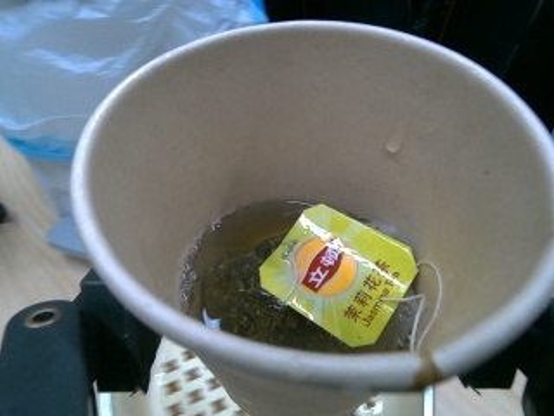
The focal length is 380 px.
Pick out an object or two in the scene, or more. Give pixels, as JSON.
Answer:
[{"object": "wet tea bag", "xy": [253, 304]}, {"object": "yellow tag", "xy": [338, 274]}]

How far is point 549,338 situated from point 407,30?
2021 mm

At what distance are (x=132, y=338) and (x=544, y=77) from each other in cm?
198.0

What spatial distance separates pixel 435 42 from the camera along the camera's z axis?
191.5 cm

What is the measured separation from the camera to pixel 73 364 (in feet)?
0.17

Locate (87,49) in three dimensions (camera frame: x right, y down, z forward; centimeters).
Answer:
(-11.7, -9.8, 22.4)

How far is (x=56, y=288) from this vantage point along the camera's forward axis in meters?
0.34

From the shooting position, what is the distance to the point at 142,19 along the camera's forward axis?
22.4 cm

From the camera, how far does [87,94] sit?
24.0 cm

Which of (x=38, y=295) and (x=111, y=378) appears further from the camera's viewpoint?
(x=38, y=295)

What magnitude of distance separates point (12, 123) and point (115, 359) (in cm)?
27.1

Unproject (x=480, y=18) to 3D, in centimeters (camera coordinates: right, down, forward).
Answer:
(86.2, -80.6, 164.0)

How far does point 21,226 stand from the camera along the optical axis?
386 mm

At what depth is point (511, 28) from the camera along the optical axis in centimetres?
143.7

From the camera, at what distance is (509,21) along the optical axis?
1454 millimetres

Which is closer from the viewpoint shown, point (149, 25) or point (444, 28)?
point (149, 25)

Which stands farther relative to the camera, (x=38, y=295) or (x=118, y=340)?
(x=38, y=295)

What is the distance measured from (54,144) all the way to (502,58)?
1674mm
